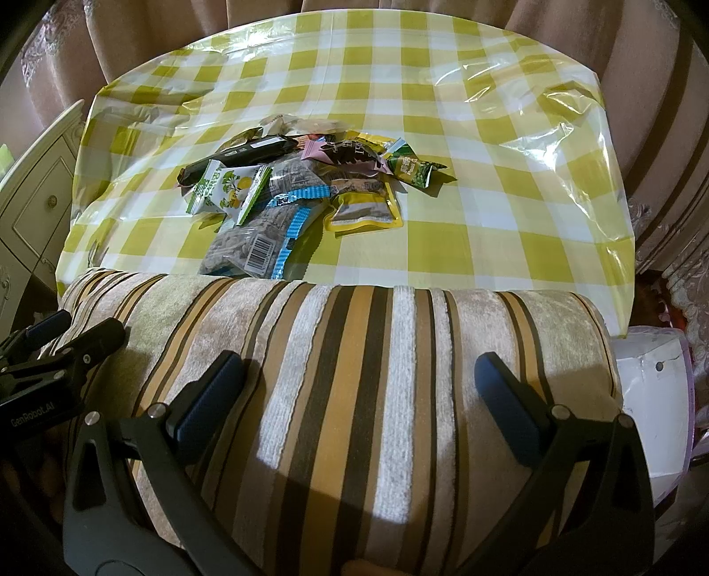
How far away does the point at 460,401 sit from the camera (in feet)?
0.316

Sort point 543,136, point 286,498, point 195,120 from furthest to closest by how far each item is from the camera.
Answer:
point 195,120 → point 543,136 → point 286,498

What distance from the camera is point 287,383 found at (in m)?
0.102

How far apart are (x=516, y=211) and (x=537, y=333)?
180mm

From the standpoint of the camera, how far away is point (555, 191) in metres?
0.261

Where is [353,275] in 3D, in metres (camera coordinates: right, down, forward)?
(-0.004, 0.000, 0.215)

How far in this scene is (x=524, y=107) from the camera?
0.930 feet

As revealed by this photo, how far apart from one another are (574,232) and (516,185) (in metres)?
0.089

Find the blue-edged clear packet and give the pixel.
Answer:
(257, 239)

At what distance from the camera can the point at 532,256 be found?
8.60 inches

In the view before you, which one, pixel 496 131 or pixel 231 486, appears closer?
pixel 231 486

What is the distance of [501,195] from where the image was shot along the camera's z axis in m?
0.260

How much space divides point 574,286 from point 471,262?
112 mm

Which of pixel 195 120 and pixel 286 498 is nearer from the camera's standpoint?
pixel 286 498

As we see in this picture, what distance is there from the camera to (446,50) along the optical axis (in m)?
0.378

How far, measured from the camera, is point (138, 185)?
30.6 centimetres

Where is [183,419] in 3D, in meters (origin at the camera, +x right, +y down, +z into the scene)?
(-0.052, 0.043, 0.060)

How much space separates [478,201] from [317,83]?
0.374 m
